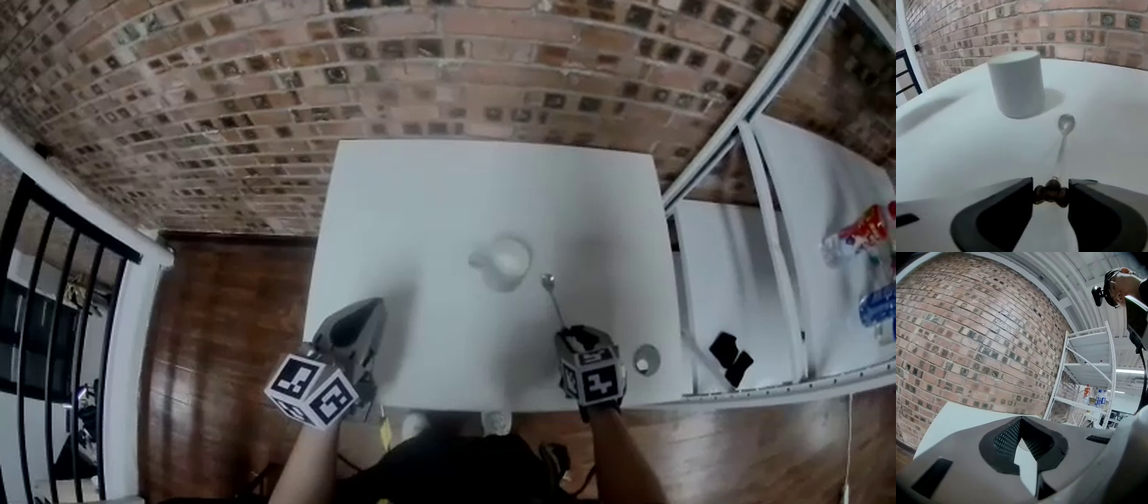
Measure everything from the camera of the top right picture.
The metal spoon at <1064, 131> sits 19 cm from the camera.
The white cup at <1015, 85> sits 19 cm from the camera.
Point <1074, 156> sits 15 cm from the camera.
